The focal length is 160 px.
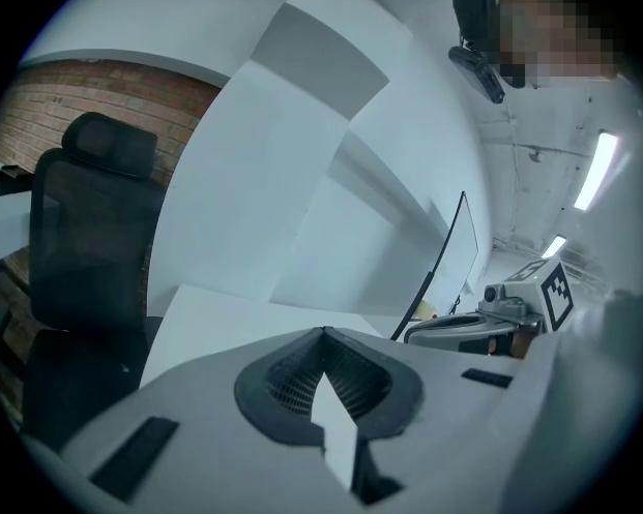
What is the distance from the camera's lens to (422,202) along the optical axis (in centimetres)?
81.3

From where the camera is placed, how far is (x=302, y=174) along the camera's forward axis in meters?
0.453

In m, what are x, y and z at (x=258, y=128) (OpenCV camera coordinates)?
(-0.180, -0.365, 0.349)

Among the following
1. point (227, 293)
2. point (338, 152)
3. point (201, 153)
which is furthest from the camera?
point (338, 152)

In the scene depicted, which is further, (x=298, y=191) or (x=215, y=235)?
(x=298, y=191)

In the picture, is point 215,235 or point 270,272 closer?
point 215,235

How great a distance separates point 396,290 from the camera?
1246 millimetres

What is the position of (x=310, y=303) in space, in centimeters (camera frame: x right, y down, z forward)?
(-6.5, 26.6, 87.0)

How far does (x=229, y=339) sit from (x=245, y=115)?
23.32 inches

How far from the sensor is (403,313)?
1.480 meters

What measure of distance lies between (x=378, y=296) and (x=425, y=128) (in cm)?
118.4

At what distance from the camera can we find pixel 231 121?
310mm

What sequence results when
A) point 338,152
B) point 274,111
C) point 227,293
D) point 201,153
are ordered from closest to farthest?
1. point 201,153
2. point 274,111
3. point 227,293
4. point 338,152

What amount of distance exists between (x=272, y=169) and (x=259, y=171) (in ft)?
0.131

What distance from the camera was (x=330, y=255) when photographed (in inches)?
32.49

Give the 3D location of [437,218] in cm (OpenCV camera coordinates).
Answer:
(83.1, -27.0, 95.2)

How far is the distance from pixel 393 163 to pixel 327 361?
805 mm

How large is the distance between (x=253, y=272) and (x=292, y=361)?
0.459 metres

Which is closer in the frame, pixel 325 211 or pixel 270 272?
pixel 270 272

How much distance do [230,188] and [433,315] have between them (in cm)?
113.1

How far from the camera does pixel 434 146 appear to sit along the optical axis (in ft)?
2.404

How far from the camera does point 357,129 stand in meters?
0.494

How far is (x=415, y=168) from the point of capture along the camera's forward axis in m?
0.701
